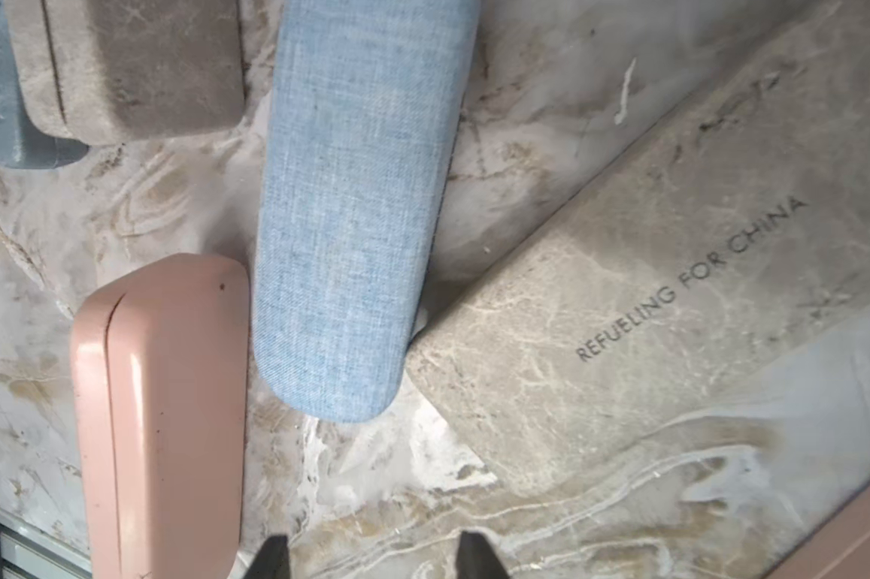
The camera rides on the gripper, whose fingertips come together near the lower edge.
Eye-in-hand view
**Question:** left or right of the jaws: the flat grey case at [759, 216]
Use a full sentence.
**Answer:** Relative to the gripper, the flat grey case at [759, 216] is on the right.

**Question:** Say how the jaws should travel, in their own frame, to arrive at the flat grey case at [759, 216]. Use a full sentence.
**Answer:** Using the gripper's own axes, the move from the fingertips to the flat grey case at [759, 216] is 9.7 cm right, 4.2 cm up and 6.0 cm forward.

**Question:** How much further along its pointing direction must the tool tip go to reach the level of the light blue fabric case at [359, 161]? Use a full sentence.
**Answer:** For the fingertips to be even with the light blue fabric case at [359, 161], the arm must advance 8.8 cm.

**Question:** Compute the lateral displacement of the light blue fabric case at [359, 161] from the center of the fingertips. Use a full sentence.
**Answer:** Lining my fingers up with the light blue fabric case at [359, 161] takes a sideways move of 0.6 cm left.

